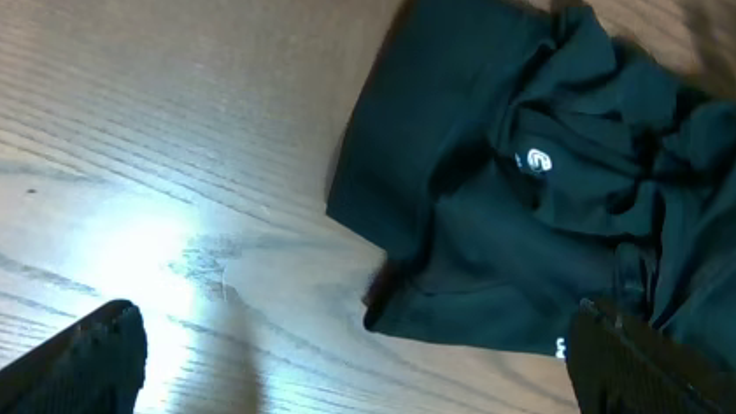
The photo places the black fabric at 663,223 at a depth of 0.384 m.
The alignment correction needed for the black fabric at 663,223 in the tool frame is 0.207 m right and 0.156 m down.
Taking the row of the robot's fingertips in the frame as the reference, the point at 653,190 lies above it.
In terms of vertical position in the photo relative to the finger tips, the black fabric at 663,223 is further up.
